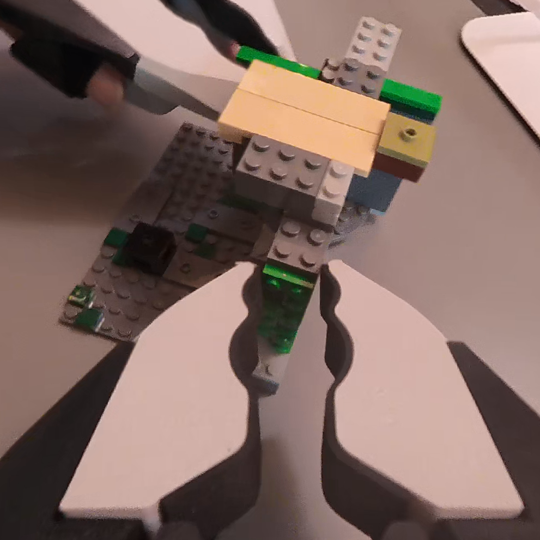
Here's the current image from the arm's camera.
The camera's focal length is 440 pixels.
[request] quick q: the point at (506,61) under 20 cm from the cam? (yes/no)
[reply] No.
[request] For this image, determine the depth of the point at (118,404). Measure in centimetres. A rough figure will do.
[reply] The point at (118,404) sits about 8 cm away.
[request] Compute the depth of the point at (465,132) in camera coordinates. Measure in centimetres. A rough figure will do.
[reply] I'd estimate 27 cm.
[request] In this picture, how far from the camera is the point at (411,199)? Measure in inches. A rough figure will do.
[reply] The depth is 10 in.
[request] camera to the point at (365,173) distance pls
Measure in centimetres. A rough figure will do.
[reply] The depth is 13 cm.
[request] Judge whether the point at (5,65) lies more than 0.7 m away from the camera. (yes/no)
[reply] No.
